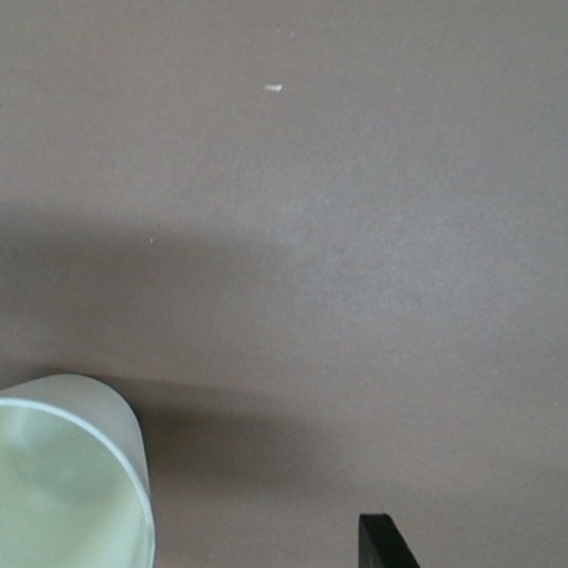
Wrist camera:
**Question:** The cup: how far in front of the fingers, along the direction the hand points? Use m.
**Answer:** 0.078m

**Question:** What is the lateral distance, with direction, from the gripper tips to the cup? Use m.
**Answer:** left 0.057m

